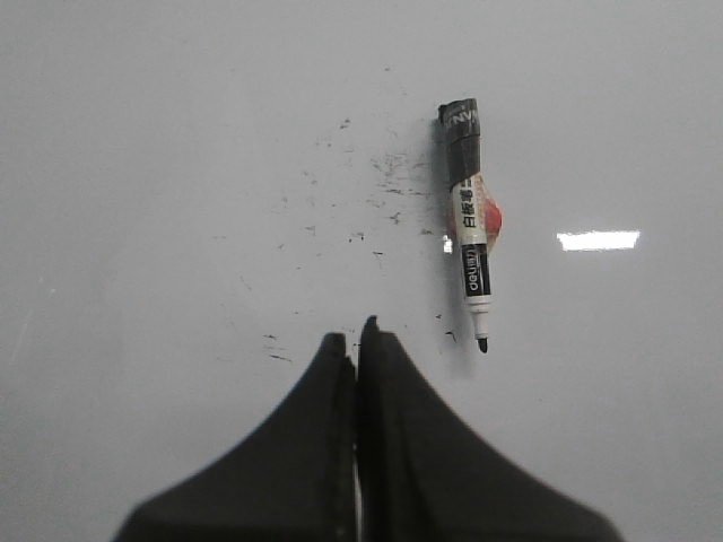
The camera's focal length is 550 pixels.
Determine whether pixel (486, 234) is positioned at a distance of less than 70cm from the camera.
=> yes
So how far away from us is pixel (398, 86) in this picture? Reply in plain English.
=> Measured from the camera, pixel (398, 86) is 33.4cm away.
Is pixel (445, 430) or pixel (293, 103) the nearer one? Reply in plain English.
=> Of pixel (445, 430) and pixel (293, 103), the shallower in depth is pixel (445, 430).
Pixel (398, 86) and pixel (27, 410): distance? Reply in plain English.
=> distance from pixel (398, 86) to pixel (27, 410) is roughly 29.4cm
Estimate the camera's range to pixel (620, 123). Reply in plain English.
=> In camera coordinates, pixel (620, 123) has a depth of 32.2cm.
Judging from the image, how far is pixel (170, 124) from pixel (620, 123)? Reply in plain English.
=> The 3D distance between pixel (170, 124) and pixel (620, 123) comes to 26.8cm.
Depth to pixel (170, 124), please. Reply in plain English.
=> Pixel (170, 124) lies at roughly 34.3cm from the camera.
